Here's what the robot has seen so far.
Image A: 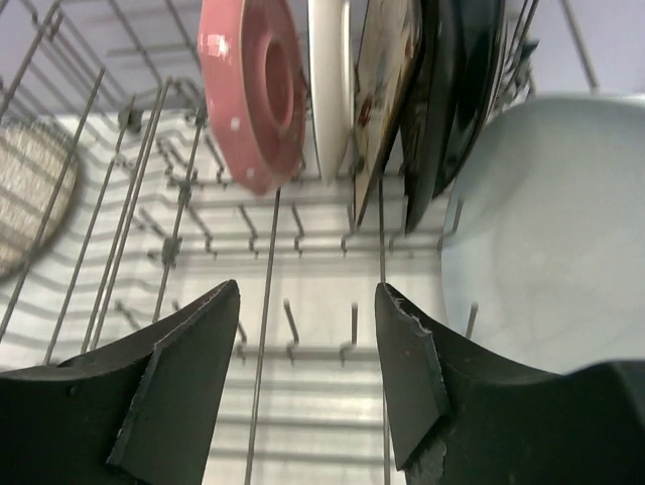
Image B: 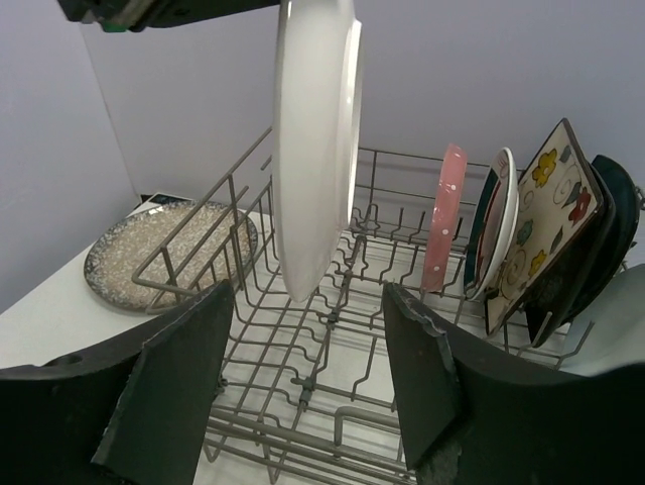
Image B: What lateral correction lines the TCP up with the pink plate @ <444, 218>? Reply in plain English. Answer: The arm's lateral step to align the jaws with the pink plate @ <444, 218> is 5.3 inches to the right.
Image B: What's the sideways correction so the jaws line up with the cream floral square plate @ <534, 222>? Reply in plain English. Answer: The lateral move that lines the hand up with the cream floral square plate @ <534, 222> is 10.5 inches to the right.
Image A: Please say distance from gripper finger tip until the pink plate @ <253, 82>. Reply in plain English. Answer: The pink plate @ <253, 82> is located 8.2 inches from the end effector's fingertips.
